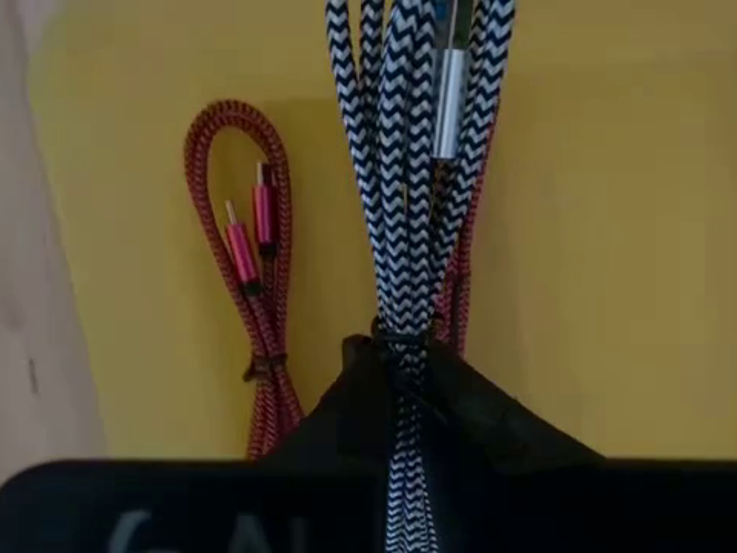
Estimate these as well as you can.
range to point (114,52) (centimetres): 15.8
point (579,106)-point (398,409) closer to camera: point (398,409)
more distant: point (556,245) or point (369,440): point (556,245)
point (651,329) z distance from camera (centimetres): 18.6
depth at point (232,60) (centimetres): 16.2
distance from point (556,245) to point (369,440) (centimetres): 13.7
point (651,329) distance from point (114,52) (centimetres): 21.1
